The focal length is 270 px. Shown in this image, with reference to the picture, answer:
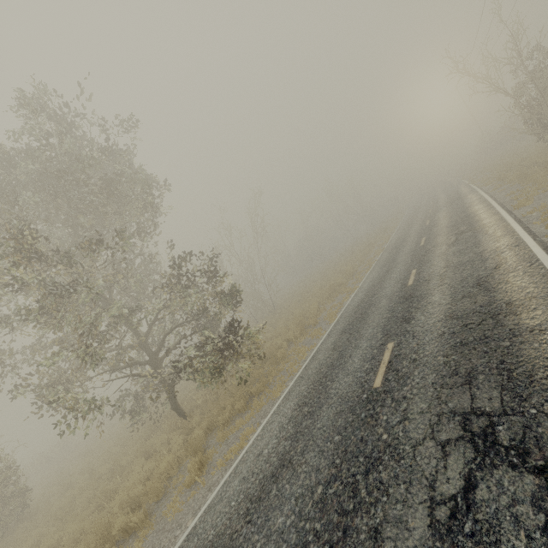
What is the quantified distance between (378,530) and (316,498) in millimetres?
1194

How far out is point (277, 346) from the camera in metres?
14.6

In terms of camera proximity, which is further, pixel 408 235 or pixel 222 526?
pixel 408 235

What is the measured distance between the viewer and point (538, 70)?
47.3 feet

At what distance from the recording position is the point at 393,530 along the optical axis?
3244mm

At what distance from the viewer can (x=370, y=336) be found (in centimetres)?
853

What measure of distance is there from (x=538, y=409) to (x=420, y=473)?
1.72 m

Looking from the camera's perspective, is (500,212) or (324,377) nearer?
(324,377)

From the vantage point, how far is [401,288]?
10820 mm

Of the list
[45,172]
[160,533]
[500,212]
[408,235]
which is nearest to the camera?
[160,533]

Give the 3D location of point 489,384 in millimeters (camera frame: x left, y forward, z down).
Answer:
(-3392, 4316, 1747)

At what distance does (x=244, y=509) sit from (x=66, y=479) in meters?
17.1

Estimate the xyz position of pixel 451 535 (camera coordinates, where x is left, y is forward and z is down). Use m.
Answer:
(-1.87, 2.88, 2.75)

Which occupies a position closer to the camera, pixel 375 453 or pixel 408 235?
pixel 375 453

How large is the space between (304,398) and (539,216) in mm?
10447

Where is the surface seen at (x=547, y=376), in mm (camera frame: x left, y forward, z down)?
(-3892, 3898, 1456)

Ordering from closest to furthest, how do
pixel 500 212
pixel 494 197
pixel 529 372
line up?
pixel 529 372, pixel 500 212, pixel 494 197

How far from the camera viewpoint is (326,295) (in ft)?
61.4

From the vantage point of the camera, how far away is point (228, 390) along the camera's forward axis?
1221 centimetres

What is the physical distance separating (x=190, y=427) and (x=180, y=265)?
6.71 m

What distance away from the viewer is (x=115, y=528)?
7.04 m

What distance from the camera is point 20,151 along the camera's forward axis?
9.38 meters
